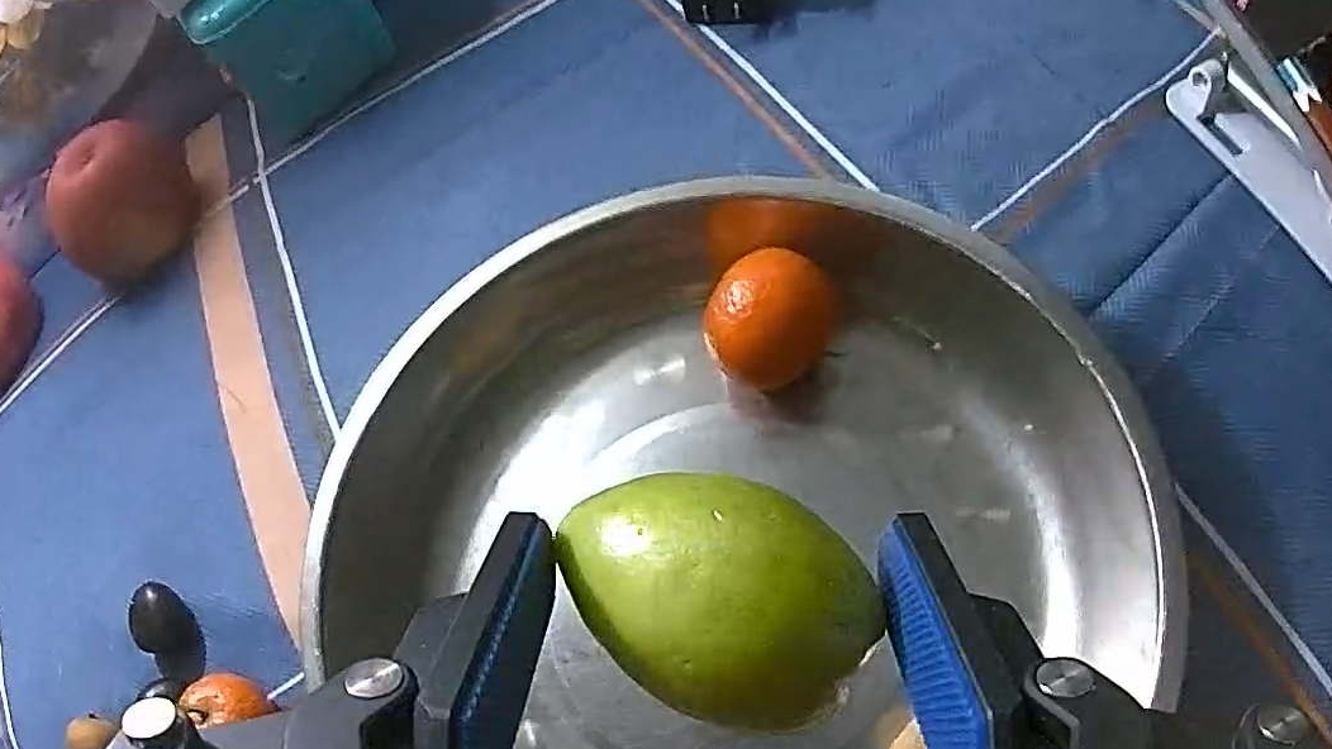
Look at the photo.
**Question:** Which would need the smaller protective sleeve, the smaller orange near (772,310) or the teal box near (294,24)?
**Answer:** the smaller orange

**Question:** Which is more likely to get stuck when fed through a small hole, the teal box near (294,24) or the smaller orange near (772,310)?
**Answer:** the teal box

